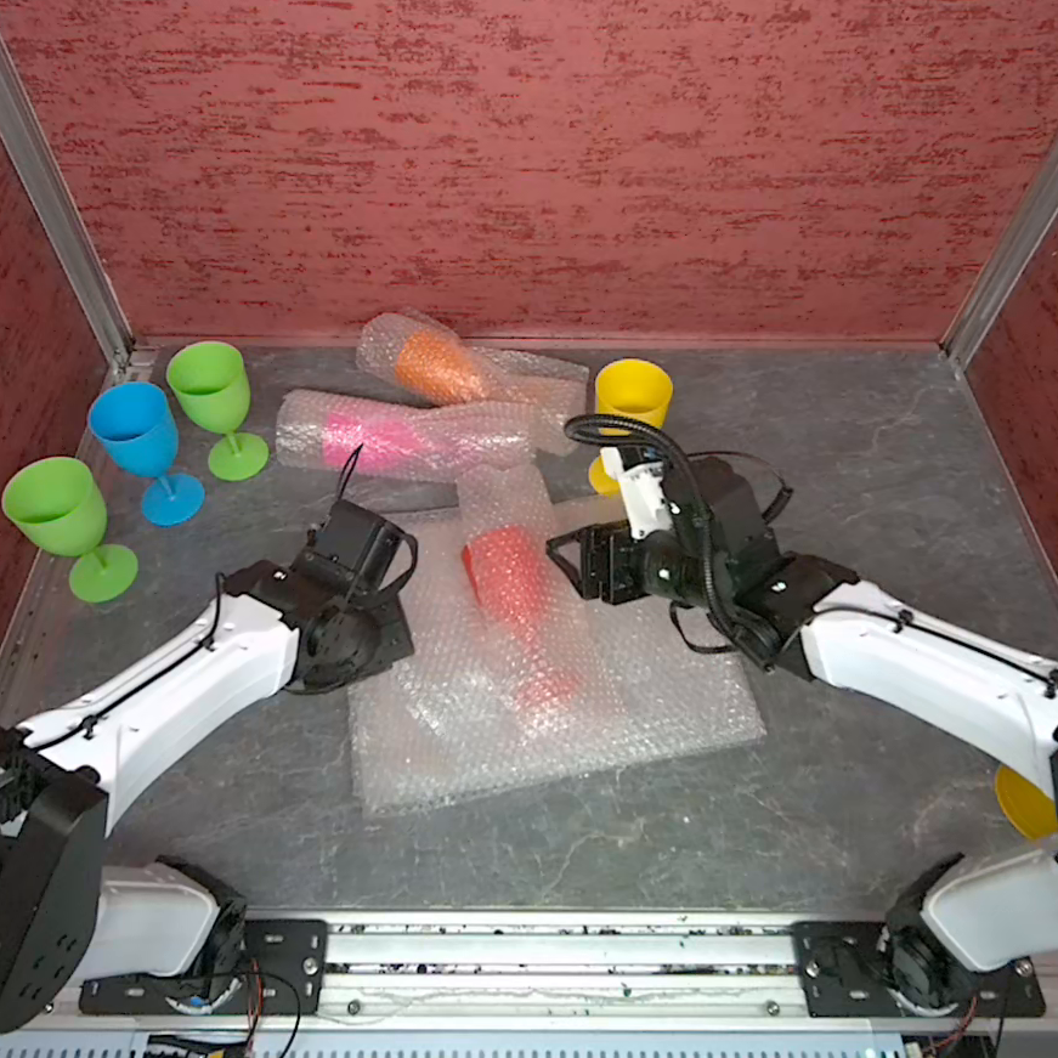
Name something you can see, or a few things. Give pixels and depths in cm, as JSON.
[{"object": "blue glass in bubble wrap", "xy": [128, 418], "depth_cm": 99.4}]
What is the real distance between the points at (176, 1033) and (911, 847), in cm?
67.2
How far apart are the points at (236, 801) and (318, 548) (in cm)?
32.5
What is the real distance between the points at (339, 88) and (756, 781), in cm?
83.8
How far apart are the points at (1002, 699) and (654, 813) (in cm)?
43.7
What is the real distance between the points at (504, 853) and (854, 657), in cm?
41.4
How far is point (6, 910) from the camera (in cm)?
41.6
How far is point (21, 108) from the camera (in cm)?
97.1
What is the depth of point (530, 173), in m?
1.03
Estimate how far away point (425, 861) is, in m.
0.81
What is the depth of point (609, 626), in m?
0.95
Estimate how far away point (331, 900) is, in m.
0.79
